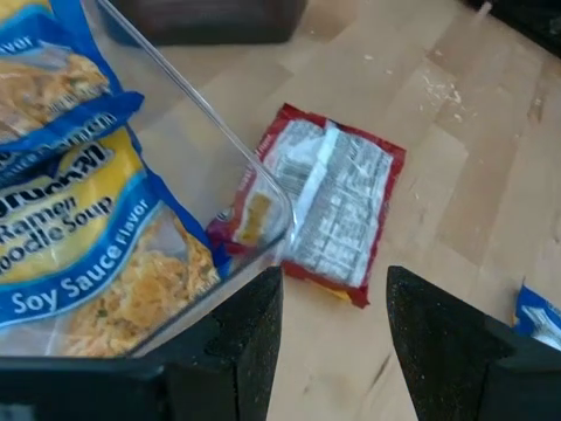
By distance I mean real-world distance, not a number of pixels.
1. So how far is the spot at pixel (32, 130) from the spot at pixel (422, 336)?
181 millimetres
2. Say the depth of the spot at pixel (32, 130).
173 millimetres
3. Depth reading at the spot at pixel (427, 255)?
304 millimetres
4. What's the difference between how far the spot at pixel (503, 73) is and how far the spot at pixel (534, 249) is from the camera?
138 millimetres
